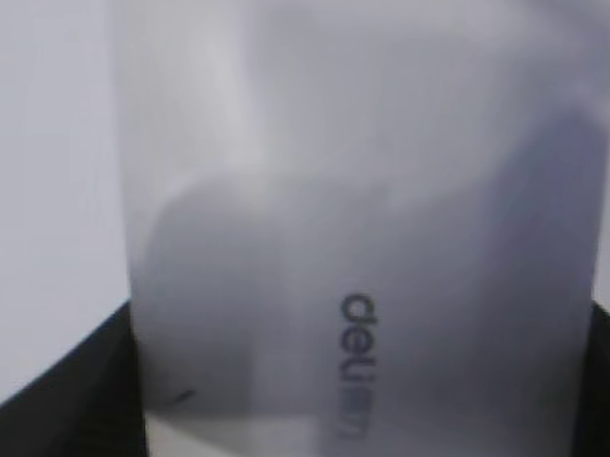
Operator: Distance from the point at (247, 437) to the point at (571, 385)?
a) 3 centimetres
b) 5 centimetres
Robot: b
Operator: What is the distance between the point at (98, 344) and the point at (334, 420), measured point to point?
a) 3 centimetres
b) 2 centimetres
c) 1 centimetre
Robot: a
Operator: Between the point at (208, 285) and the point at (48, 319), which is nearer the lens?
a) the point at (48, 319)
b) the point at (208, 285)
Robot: b
